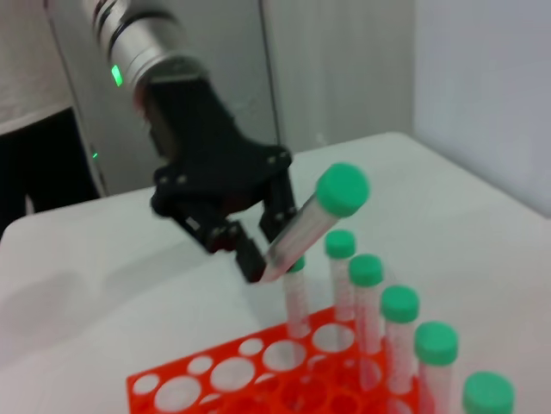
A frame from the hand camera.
Operator: Guess how far the spot at pixel <120, 235> is from the lens. No need to be exact. Use a full sentence.
Robot: The distance between the lens and the spot at pixel <120, 235> is 650 mm.
Operator: How far does the camera sit from the spot at pixel <273, 392>? No need to be exact. Tell me briefly.
Robot: The spot at pixel <273, 392> sits 343 mm from the camera.
Operator: Where along the depth axis is the spot at pixel <428, 344>, counting from the camera? No need to be exact. Use a full sentence.
Robot: The distance from the camera to the spot at pixel <428, 344> is 259 mm.
Operator: how far away is the spot at pixel <273, 162> from the camera in this shot
No need to be exact. Use a full sentence.
Robot: Judging by eye, the spot at pixel <273, 162> is 328 mm from the camera.
Operator: Along the viewing direction, how far away is the spot at pixel <80, 385>? No need to be exact. Use a full sentence.
Robot: Looking through the camera, the spot at pixel <80, 385> is about 437 mm away.
Operator: Does the spot at pixel <524, 313> sit beyond the 210 mm mark from the camera? Reply YES or NO.
Robot: YES
Operator: The spot at pixel <111, 100> — depth? No need to be exact. Use a full sentence.
Robot: The spot at pixel <111, 100> appears at a camera distance of 1909 mm.
